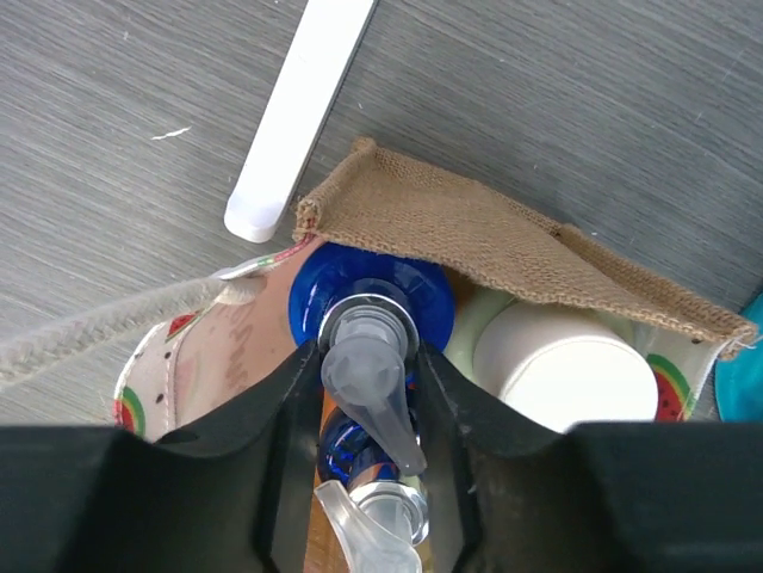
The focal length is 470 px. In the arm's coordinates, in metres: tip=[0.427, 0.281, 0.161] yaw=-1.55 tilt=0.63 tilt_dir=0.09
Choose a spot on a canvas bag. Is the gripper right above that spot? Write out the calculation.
Canvas bag: at (385, 202)
Going straight down, the gripper lands at: (368, 348)
Error right in the picture ≈ 0.004 m
Error up in the picture ≈ 0.044 m
Picture right, in the arm's axes = (cos(yaw), sin(yaw)) = (cos(-1.55), sin(-1.55)) = (0.021, -1.000)
Picture up, in the arm's axes = (-sin(yaw), cos(yaw)) = (1.000, 0.021)
Move = error right * picture right + error up * picture up = 0.004 * (0.021, -1.000) + 0.044 * (1.000, 0.021) = (0.044, -0.003) m
Target = tip + move = (0.427, 0.281) + (0.044, -0.003) = (0.471, 0.278) m
Distance to move = sqrt(0.044^2 + (-0.003)^2) = 0.044 m
Lined up (within 0.02 m)? 0.044 >= 0.02, so no
